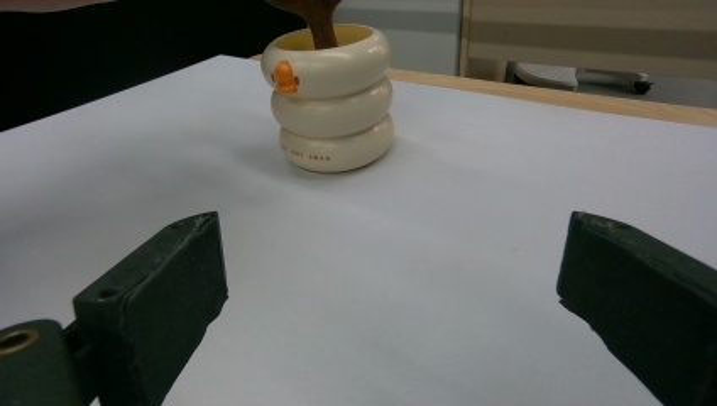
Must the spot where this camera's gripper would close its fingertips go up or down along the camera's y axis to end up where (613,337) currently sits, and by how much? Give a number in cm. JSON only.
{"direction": "down", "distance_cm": 2.2}

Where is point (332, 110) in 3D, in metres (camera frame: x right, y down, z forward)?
(-0.019, -0.068, 0.273)

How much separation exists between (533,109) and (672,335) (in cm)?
35.2

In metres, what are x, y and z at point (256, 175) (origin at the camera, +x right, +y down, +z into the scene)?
(-0.088, -0.024, 0.321)

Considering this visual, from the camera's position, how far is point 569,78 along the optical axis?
1.712 m

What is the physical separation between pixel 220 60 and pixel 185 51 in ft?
1.843

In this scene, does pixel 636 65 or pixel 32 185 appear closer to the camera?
pixel 32 185

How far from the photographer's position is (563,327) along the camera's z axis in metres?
0.178

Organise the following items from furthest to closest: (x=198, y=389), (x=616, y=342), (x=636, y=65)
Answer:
(x=636, y=65) → (x=198, y=389) → (x=616, y=342)

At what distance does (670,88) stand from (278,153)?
6.638 ft

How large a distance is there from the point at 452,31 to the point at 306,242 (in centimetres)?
140.9

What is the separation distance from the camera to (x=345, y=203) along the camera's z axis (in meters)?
0.276

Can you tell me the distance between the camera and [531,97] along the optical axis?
1.415 ft

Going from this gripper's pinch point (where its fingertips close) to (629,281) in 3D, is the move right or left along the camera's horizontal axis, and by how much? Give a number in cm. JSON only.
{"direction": "right", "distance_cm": 4.5}

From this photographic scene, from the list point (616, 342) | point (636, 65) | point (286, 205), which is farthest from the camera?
point (636, 65)

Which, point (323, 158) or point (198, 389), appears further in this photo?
point (323, 158)

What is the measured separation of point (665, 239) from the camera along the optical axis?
0.216 metres

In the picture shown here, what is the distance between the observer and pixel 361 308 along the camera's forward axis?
0.199 m

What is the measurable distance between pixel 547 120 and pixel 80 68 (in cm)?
103.2

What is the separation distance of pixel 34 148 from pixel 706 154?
64.4cm

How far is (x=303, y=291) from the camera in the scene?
21.2 centimetres

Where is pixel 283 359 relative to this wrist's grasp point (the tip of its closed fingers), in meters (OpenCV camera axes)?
(-0.045, 0.070, 0.067)

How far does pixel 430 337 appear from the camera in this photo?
181 millimetres

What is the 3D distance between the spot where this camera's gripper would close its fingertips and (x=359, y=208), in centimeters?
15.7

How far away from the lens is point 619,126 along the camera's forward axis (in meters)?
0.328

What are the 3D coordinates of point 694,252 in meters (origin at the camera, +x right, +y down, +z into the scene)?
(0.190, 0.028, 0.206)
